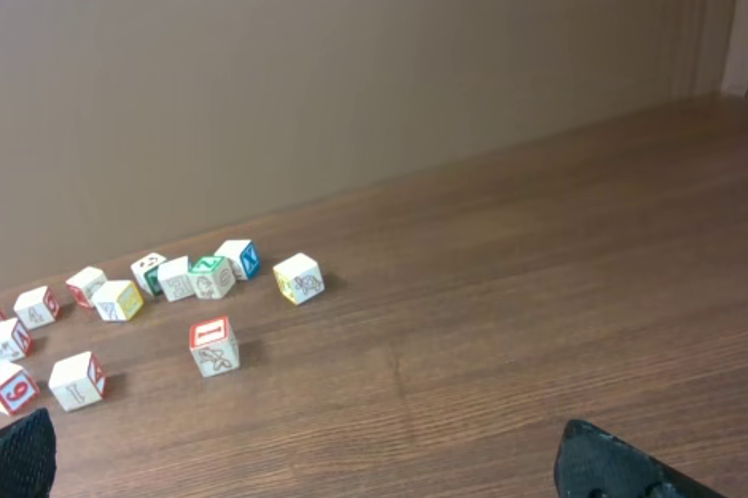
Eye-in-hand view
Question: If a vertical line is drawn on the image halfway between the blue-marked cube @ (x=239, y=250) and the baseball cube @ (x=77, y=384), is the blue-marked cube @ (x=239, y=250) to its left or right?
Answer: right

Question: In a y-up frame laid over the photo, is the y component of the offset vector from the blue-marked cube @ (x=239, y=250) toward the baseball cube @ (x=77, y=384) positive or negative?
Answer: negative

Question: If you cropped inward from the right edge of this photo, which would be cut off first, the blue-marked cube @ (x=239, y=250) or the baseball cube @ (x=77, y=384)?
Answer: the blue-marked cube

